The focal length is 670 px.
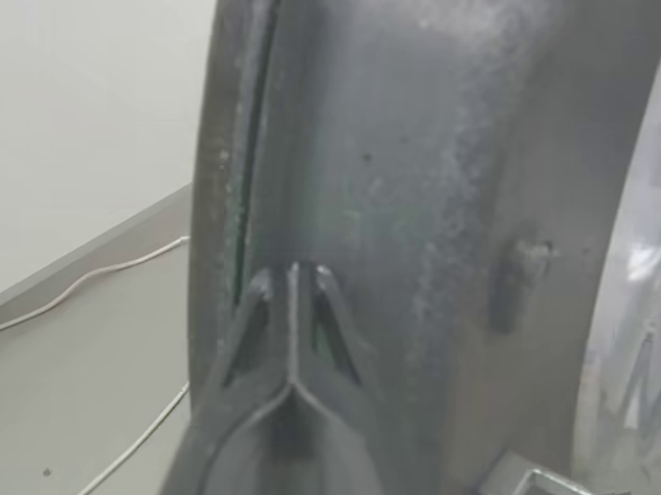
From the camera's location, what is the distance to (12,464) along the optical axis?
766mm

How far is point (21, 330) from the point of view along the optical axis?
981 millimetres

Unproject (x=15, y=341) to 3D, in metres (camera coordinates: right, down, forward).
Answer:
(-0.464, 0.139, 0.965)

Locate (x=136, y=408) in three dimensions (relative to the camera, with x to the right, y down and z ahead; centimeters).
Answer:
(-24.6, 20.5, 83.5)

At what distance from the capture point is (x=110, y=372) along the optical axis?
89.5 cm

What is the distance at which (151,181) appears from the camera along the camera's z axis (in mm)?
1049

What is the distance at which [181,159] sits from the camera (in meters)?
1.080

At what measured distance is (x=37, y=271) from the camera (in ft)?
3.075

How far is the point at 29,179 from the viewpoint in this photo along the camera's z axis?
0.882 metres

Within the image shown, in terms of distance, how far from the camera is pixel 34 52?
32.84 inches

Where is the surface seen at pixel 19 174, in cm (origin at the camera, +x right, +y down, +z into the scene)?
(-41.3, -9.7, 87.0)

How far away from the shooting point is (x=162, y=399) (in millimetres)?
839
